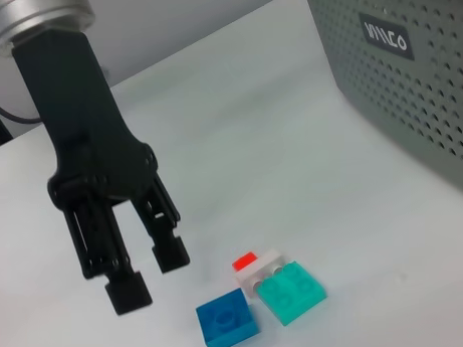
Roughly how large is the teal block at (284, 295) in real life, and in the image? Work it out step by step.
Actual size ≈ 3.2 cm
Edge pixels: (269, 307), (312, 276)
Apparent size = √((312 − 269)² + (307 − 276)²) = 53 px
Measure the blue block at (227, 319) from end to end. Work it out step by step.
Actual size ≈ 3.0 cm
Edge pixels: (203, 331), (249, 310)
Apparent size = √((249 − 203)² + (331 − 310)²) = 51 px
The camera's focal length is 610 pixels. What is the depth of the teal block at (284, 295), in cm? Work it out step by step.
Depth = focal length × actual size / apparent size = 610 × 3.2 / 53 = 36.8 cm
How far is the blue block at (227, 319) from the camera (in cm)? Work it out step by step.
Depth = focal length × actual size / apparent size = 610 × 3.0 / 51 = 35.9 cm
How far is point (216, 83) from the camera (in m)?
0.66
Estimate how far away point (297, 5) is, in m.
0.74
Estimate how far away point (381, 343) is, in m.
0.32
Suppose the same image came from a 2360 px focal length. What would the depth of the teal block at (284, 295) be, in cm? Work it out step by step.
Depth = focal length × actual size / apparent size = 2360 × 3.2 / 53 = 142.5 cm
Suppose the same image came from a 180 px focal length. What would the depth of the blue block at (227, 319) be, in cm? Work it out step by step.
Depth = focal length × actual size / apparent size = 180 × 3.0 / 51 = 10.6 cm
